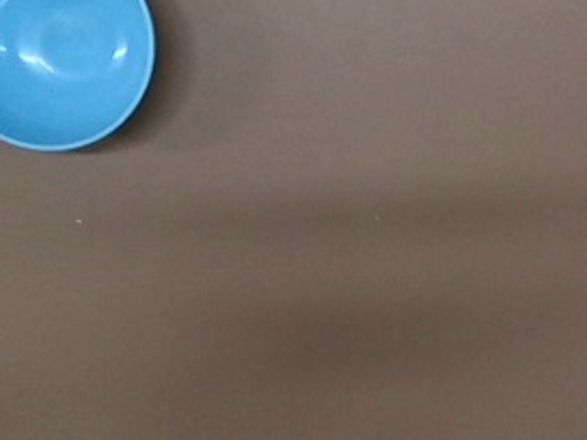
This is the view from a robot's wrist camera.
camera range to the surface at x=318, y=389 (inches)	24.2
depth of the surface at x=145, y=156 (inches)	23.2
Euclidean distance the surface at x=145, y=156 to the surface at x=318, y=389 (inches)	8.1
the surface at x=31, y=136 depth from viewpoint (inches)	21.7
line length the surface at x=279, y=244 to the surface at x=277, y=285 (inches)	1.2
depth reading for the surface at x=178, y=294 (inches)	24.0
